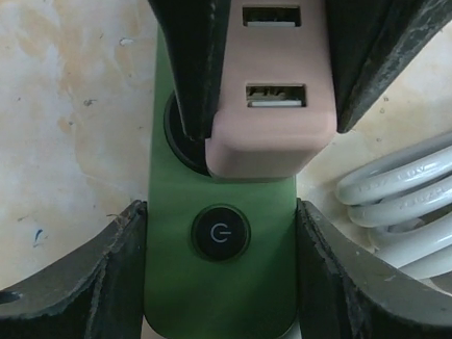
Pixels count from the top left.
Operator: If you crop this photo a little at a time from the bottom edge, which of the round power button at (222, 234) or the green power strip gets cut off first?
A. the round power button
B. the green power strip
Robot: B. the green power strip
Operator: Once the picture is rotated 180 degrees, which would have the smaller top-origin y pixel value, the round power button at (222, 234) or the green power strip?
A. the green power strip
B. the round power button
Robot: A. the green power strip
